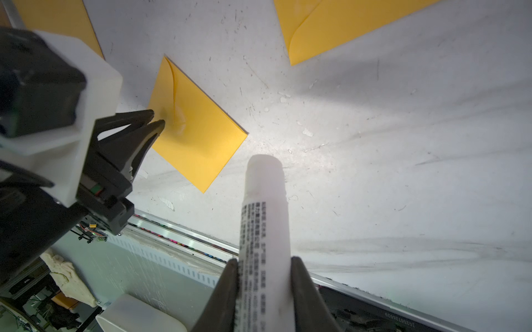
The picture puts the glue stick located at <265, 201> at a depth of 3.6 inches.
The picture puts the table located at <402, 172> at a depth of 6.4 inches.
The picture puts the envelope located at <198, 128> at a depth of 8.2 inches.
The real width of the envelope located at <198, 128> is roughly 4.3 inches.
